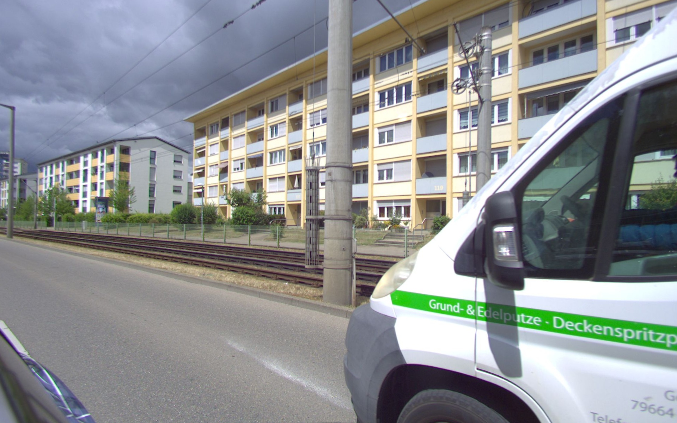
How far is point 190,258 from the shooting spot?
486 inches

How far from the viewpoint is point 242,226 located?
29.9m

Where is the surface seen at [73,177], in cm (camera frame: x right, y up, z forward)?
(-5247, 650, 7113)

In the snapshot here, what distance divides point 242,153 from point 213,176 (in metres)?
7.31

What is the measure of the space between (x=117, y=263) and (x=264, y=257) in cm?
535

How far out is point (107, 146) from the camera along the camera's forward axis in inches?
2260

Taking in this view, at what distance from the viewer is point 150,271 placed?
9161mm

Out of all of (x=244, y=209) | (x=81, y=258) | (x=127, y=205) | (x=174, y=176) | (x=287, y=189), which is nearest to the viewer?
(x=81, y=258)

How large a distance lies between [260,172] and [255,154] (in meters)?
2.19

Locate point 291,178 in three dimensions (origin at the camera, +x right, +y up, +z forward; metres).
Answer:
(-4.00, 2.97, 33.52)

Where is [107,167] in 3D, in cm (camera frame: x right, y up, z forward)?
(-3723, 681, 5804)

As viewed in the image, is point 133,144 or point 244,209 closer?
point 244,209

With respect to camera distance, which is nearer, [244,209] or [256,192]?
[244,209]

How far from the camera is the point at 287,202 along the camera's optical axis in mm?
33128

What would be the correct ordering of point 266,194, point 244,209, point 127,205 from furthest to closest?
point 127,205
point 266,194
point 244,209

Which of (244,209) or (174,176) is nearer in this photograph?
(244,209)

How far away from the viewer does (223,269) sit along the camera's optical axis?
10807 mm

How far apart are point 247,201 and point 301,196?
15.6 feet

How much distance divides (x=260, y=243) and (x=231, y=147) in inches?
932

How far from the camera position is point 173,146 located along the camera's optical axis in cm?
6269

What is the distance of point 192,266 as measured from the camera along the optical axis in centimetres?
1079

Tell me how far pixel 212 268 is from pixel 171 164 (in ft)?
191

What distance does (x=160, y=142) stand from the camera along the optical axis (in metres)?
60.8
